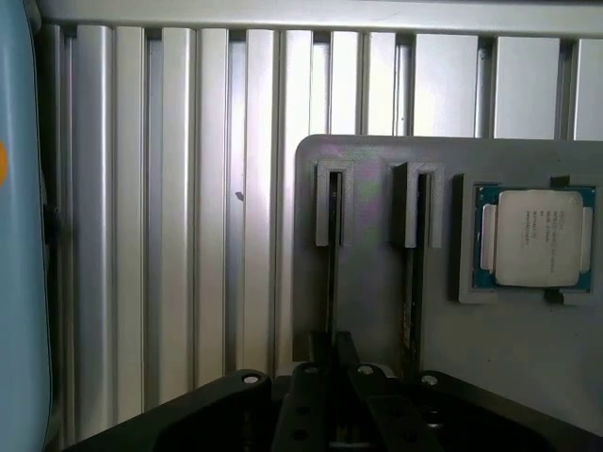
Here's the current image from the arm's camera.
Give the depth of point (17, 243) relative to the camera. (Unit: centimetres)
14.0 centimetres

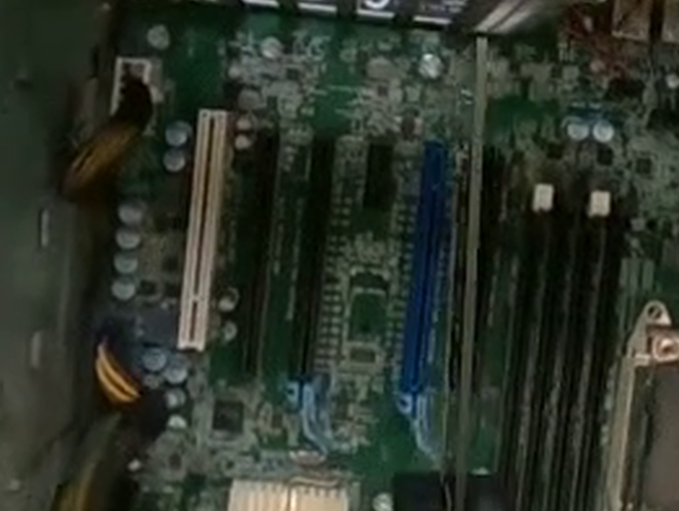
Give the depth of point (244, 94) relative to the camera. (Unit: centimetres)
37.4 centimetres

